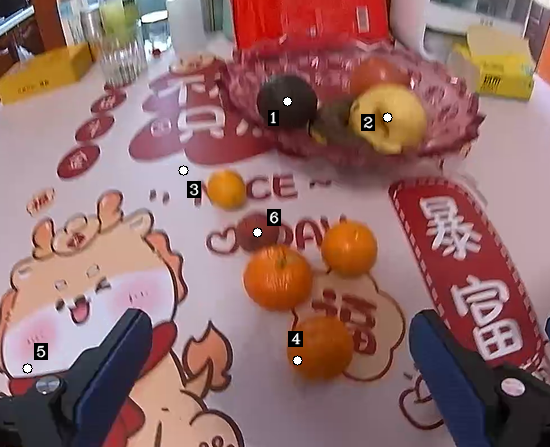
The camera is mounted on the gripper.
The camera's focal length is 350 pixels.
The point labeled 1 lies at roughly 289 mm from the camera.
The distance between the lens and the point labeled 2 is 274 mm.
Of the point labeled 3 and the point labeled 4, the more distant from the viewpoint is the point labeled 3.
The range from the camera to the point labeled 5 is 193 mm.
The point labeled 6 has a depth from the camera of 249 mm.
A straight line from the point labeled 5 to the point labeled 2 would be 354 mm long.
